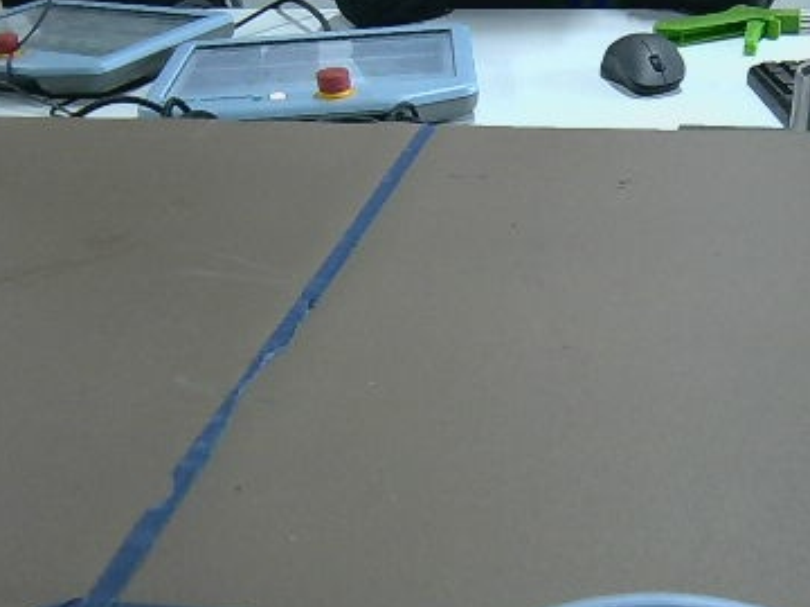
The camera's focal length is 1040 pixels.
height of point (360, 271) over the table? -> 0 mm
